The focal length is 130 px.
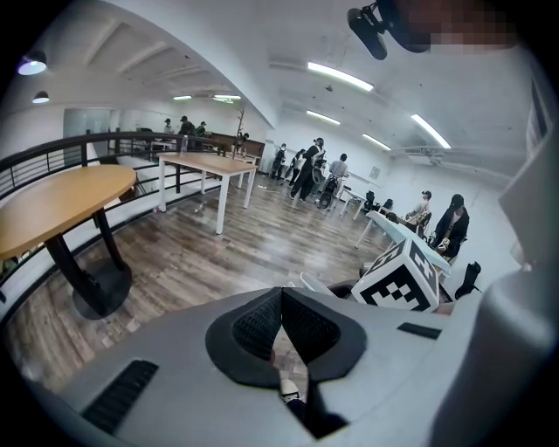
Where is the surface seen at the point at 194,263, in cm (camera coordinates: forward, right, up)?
(102.5, -75.3, -36.2)

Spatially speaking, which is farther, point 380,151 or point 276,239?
point 380,151

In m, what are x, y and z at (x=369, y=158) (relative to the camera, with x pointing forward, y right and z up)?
(4.837, 3.934, 2.822)

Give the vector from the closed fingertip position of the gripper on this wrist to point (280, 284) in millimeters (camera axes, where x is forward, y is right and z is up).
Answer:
(1030, 4, -511)

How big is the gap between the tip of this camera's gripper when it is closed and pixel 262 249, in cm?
142.9

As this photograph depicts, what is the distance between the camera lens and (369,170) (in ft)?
16.54

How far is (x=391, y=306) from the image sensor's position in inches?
3.49

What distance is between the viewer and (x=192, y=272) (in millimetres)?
938

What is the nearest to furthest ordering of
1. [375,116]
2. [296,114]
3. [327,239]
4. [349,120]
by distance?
[327,239] < [375,116] < [349,120] < [296,114]

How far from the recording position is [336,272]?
1506 millimetres

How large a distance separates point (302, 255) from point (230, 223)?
1049 mm

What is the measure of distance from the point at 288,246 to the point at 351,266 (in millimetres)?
964

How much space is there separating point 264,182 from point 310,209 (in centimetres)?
204.1

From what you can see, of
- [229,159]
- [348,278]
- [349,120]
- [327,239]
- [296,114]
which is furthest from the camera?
[296,114]

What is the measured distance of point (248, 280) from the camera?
1.07 metres

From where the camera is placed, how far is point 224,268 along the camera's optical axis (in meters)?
1.10

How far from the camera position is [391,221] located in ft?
5.68

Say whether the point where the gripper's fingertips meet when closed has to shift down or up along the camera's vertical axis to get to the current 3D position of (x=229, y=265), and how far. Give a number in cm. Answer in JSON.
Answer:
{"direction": "down", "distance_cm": 34.7}

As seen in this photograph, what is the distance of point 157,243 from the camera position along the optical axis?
1.02 meters

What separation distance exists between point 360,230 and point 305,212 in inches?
67.56

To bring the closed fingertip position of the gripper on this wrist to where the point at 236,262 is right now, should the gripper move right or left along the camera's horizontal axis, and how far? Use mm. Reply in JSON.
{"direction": "left", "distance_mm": 424}

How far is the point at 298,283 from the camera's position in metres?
1.21

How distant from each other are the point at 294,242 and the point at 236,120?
19.329 ft

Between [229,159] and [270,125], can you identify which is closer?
[229,159]

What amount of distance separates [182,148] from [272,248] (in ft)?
5.18

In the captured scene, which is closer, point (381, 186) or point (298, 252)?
point (298, 252)

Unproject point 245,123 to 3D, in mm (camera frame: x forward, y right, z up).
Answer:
(4966, -1490, 4392)
